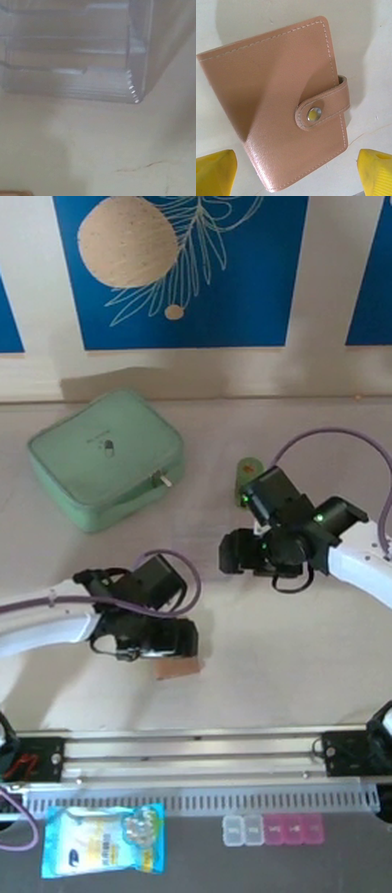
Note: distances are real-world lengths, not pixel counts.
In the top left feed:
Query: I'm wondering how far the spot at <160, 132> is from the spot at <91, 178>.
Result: 2.3 inches.
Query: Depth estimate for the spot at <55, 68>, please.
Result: 9.5 inches.
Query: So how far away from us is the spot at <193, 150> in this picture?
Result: 8.4 inches.
